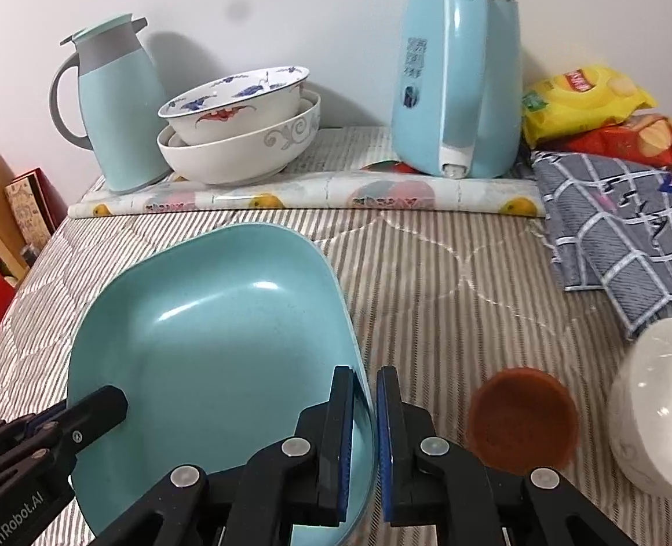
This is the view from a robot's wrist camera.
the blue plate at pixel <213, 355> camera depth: 6.1 inches.
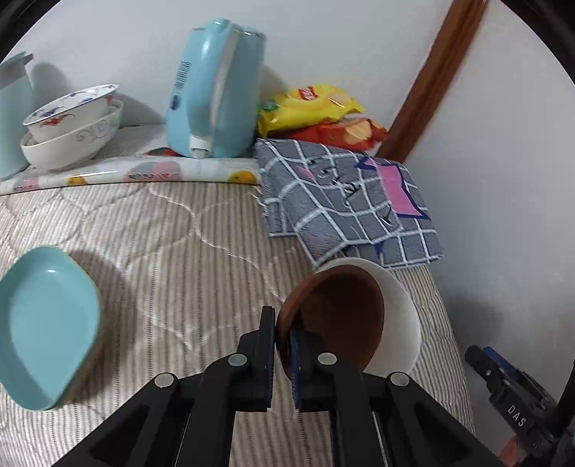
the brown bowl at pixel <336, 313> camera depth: 5.0 inches.
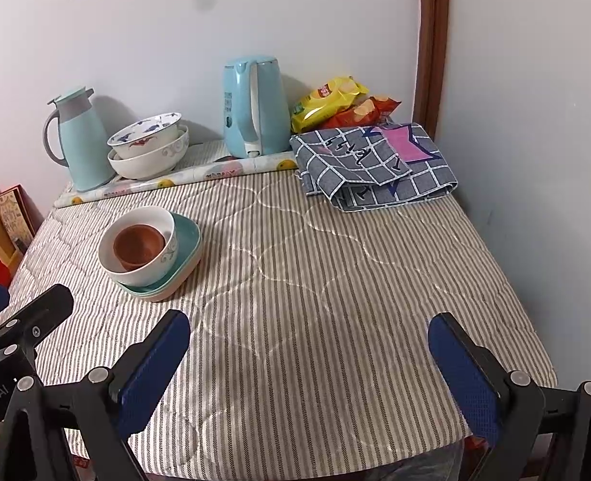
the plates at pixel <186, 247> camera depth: 15.0 inches.
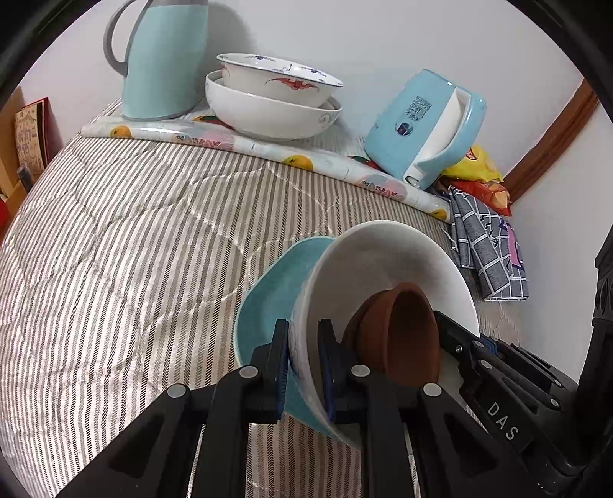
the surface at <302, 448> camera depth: 5.5 inches.
